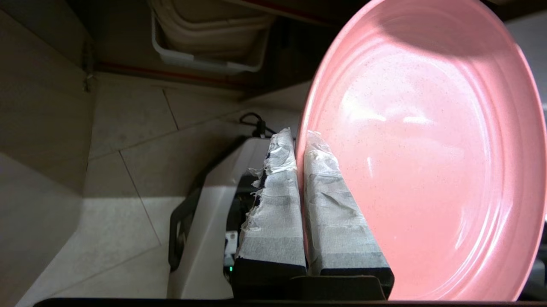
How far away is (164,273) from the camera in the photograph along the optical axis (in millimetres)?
913

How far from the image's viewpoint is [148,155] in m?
0.868

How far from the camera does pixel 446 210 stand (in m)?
0.180

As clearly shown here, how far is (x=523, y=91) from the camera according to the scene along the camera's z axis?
0.175 m

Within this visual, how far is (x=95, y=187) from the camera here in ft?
2.676

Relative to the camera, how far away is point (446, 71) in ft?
0.568

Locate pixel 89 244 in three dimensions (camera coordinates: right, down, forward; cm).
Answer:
(-55.1, 26.1, 82.3)

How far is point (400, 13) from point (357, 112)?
56 millimetres

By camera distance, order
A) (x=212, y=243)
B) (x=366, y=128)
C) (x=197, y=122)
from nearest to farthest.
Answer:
1. (x=366, y=128)
2. (x=212, y=243)
3. (x=197, y=122)

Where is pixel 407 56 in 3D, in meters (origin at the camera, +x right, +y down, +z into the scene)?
(0.079, -0.059, 0.162)

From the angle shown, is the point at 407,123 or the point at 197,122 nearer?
the point at 407,123

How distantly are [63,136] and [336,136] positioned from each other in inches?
23.31

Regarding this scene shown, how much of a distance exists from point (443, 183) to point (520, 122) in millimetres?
67

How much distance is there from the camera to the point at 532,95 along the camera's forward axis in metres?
0.173

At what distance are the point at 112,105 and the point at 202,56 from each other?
354 millimetres

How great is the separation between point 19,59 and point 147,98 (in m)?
0.506

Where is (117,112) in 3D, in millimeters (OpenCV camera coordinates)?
(-461, -133, 815)

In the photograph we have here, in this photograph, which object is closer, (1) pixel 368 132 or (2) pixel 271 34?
(1) pixel 368 132

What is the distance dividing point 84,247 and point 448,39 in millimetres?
996

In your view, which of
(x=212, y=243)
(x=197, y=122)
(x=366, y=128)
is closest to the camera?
(x=366, y=128)

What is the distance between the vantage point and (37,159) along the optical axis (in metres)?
0.435

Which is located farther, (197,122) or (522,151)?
(197,122)

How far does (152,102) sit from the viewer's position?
2.799 ft
